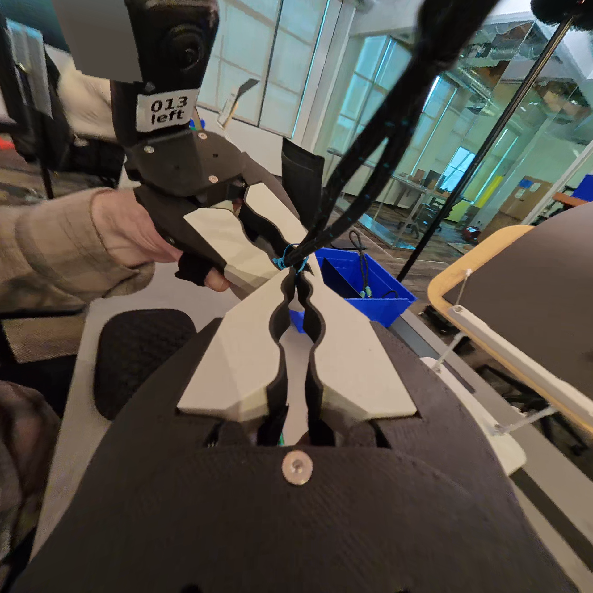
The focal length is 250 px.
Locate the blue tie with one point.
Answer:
[289, 257]

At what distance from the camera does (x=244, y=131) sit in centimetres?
452.1

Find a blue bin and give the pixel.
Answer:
(363, 289)

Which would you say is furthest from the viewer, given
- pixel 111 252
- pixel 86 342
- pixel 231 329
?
pixel 86 342

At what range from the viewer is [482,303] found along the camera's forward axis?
411 mm

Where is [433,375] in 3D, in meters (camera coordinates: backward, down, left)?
(-0.074, 0.023, -0.041)

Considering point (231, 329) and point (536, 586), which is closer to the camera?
point (536, 586)

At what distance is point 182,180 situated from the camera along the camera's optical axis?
157mm

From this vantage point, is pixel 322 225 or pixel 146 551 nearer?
pixel 146 551

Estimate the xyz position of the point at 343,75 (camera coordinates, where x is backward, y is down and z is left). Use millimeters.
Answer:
(-4374, -3886, -834)

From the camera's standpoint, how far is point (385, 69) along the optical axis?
4.549 meters

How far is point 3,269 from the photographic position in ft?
0.750

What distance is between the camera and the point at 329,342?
8.5cm

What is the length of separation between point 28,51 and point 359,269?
5.682 feet

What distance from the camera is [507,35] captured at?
3.133 metres

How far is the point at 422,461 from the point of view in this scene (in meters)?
0.054

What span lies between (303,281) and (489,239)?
1.682 feet

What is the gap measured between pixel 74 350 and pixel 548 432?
252.5cm

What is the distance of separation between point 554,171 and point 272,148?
489.1cm
